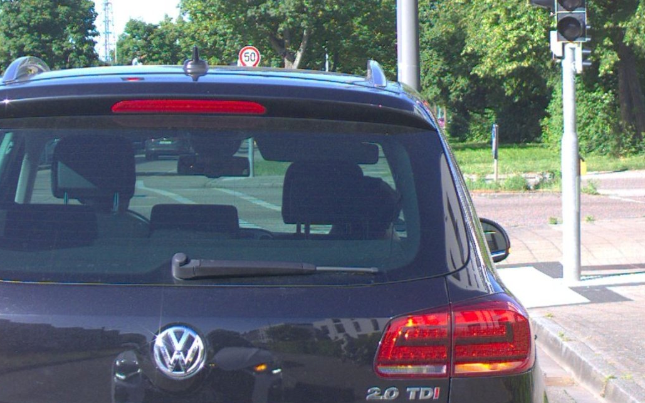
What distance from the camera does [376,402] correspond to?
466cm

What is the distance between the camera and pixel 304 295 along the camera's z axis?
470 cm

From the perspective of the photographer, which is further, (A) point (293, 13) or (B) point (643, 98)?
(A) point (293, 13)

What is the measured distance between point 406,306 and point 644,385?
714cm

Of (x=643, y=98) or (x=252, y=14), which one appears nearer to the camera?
(x=643, y=98)

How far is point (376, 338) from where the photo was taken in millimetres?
4649

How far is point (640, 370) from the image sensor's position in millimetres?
12527

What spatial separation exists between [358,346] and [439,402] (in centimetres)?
21

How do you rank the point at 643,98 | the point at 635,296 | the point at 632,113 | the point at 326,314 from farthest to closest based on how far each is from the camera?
the point at 632,113 > the point at 643,98 > the point at 635,296 > the point at 326,314

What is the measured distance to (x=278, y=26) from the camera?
6891cm

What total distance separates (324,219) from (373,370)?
35cm

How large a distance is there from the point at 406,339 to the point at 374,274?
0.52 ft

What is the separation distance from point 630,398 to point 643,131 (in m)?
40.6

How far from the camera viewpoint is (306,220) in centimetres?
491

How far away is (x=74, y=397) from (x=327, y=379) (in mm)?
559

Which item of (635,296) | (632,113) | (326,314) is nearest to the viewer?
(326,314)

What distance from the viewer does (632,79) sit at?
193 feet

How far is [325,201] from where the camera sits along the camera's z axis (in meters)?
4.83

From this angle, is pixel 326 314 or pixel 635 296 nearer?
pixel 326 314

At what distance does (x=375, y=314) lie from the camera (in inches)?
186

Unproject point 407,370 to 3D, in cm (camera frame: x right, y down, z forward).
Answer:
(19, 37, 472)

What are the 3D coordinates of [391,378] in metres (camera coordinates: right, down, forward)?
(0.15, 0.39, 4.74)

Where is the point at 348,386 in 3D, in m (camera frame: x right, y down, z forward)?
(0.06, 0.40, 4.66)
